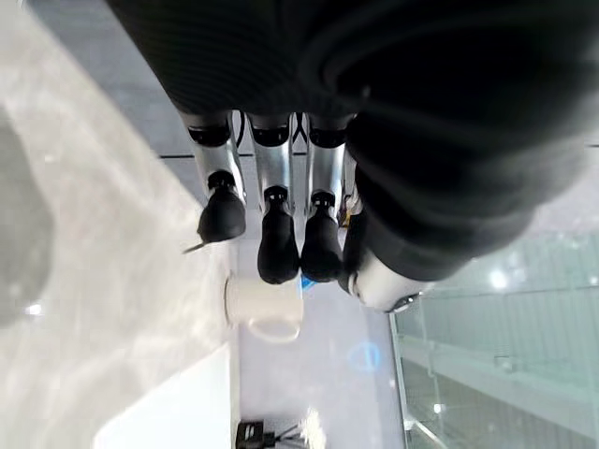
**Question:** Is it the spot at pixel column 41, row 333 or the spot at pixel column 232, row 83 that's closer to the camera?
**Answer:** spot at pixel column 232, row 83

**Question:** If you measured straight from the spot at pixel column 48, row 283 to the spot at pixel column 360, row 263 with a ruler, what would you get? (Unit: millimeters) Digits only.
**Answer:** 136

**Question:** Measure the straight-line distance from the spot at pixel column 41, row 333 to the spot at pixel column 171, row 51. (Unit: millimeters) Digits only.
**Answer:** 129

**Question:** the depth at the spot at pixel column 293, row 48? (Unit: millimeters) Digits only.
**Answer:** 56

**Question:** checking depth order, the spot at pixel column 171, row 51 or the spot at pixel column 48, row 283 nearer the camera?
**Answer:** spot at pixel column 171, row 51

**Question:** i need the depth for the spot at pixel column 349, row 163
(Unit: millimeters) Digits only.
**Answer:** 135

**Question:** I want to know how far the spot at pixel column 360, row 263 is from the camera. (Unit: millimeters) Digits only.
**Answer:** 112

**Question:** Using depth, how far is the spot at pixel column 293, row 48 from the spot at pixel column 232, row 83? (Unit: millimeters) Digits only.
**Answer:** 21

